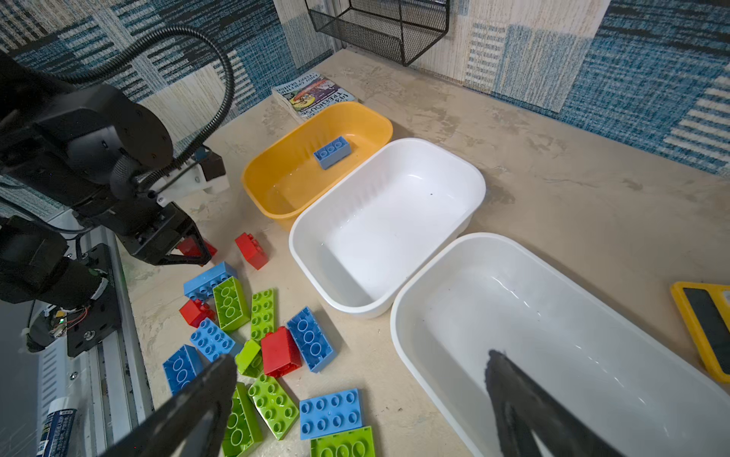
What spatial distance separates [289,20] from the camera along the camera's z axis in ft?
2.26

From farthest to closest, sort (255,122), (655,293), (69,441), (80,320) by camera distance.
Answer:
(255,122)
(80,320)
(69,441)
(655,293)

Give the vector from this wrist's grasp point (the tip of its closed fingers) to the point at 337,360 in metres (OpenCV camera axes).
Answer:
(-0.027, 0.100, 0.210)

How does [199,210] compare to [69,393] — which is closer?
[69,393]

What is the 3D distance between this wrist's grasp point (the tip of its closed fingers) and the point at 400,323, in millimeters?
177

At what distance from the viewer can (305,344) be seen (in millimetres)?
309

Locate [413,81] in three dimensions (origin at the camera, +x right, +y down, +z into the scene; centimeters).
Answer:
(11.9, -30.7, 58.9)

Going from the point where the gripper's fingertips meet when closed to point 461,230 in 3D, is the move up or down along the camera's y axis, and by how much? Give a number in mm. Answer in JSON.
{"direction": "up", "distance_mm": 44}

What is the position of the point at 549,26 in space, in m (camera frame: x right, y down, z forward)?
(0.296, -0.291, 0.402)

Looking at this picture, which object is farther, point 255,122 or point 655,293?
point 255,122

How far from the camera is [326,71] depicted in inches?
27.63

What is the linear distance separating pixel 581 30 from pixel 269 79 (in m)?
0.70

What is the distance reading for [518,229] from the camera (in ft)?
1.13

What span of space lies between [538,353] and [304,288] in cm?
28.5

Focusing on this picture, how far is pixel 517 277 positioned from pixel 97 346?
583 mm

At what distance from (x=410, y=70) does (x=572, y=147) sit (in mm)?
380

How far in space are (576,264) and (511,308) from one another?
9.9cm

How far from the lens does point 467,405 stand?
0.835 feet

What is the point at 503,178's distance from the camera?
0.40 m

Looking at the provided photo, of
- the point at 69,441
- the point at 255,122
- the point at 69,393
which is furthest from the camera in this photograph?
the point at 255,122

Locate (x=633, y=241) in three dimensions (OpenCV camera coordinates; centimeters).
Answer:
(32.9, 1.9, 30.9)

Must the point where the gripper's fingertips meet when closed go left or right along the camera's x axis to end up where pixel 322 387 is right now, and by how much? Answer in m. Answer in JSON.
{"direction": "left", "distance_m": 0.043}

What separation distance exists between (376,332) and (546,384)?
0.576 ft

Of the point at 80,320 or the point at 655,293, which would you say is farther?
the point at 80,320

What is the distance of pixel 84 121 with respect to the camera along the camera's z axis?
0.20 m

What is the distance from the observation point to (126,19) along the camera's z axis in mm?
510

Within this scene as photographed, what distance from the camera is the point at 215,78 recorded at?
0.65 meters
